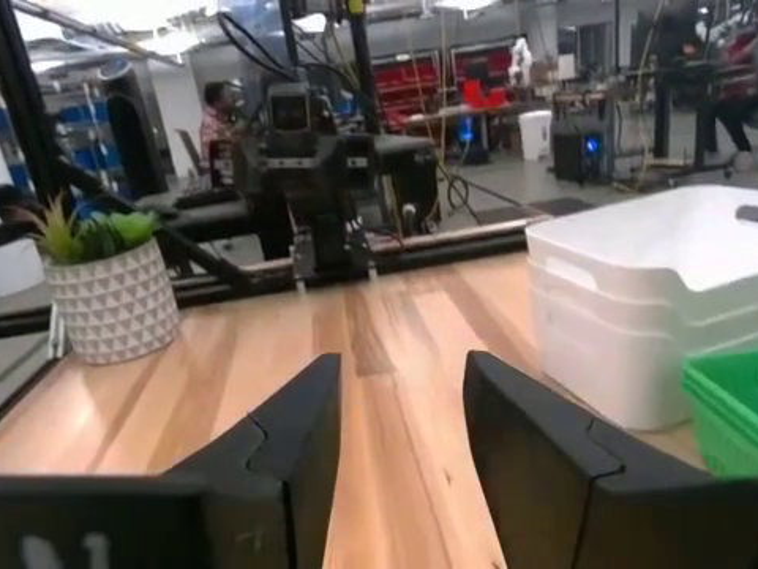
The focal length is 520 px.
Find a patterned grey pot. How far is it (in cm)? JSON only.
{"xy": [112, 293], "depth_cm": 60.9}
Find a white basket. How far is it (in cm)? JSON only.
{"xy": [662, 247], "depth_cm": 49.2}
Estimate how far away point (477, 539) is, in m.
0.294
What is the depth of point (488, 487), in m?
0.091
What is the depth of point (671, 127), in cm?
362.8
